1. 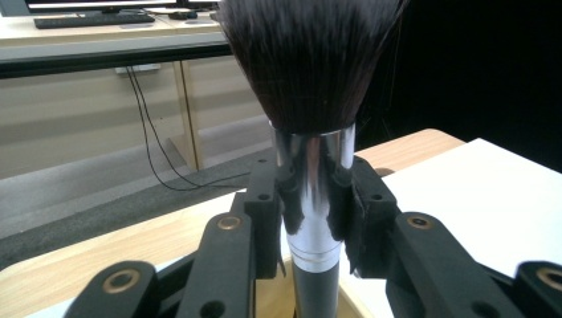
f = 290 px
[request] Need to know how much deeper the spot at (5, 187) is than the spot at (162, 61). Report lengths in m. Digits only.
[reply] 0.383
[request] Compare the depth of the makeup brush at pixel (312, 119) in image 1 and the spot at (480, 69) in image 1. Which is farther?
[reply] spot at (480, 69) in image 1
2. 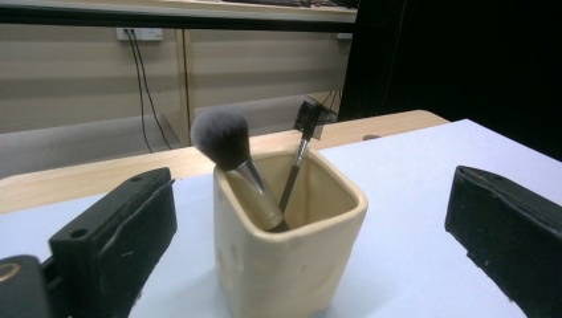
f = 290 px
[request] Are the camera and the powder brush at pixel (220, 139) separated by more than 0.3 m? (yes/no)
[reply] No
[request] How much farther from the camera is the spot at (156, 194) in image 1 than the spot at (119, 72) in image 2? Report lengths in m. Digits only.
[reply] 0.261
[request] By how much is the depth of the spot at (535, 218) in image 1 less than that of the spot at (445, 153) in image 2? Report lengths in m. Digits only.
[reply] 0.085
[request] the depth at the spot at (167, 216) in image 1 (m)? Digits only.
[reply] 0.404
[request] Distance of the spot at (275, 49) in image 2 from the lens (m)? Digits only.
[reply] 1.545
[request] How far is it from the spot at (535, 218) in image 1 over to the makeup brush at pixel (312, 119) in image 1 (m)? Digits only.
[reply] 0.477
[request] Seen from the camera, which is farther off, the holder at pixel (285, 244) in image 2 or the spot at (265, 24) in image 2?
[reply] spot at (265, 24) in image 2
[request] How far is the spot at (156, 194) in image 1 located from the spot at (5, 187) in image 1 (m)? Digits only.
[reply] 0.605
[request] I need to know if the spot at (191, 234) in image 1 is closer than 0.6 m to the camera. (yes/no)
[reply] Yes
